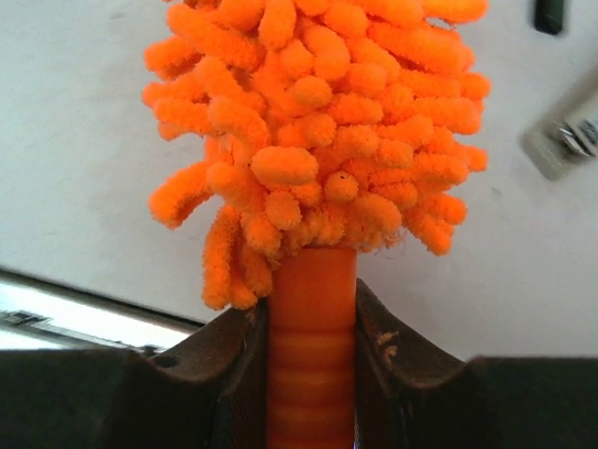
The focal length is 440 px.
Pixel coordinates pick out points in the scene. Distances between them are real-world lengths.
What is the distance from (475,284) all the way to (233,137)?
164mm

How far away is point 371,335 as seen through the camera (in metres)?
0.10

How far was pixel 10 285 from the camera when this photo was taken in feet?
0.61

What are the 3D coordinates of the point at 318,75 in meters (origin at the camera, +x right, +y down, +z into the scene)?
(0.004, -0.034, 0.100)

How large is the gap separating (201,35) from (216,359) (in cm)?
7.1

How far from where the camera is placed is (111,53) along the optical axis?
0.674 feet

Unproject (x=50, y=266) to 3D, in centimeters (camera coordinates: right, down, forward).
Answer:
(-10.6, 1.8, 18.9)

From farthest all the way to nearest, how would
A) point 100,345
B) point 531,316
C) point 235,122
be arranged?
point 531,316 > point 100,345 > point 235,122

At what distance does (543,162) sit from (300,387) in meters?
0.19

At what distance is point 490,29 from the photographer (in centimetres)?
24.1

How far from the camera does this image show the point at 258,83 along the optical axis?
103mm

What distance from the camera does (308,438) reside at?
0.11 meters

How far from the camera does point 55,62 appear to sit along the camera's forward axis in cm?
20.1

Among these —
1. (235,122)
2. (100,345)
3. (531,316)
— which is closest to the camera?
(235,122)

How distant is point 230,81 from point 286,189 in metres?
0.03

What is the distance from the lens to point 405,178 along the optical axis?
0.11 meters

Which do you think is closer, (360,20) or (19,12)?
(360,20)

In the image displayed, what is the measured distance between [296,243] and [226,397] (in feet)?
0.16

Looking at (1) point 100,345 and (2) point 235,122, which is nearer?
(2) point 235,122

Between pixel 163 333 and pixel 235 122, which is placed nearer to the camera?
pixel 235 122

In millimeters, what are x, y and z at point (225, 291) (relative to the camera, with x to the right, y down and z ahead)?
(-17, 16, 103)

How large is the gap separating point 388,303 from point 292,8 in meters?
0.15

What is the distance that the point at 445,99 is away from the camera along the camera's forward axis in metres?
0.11
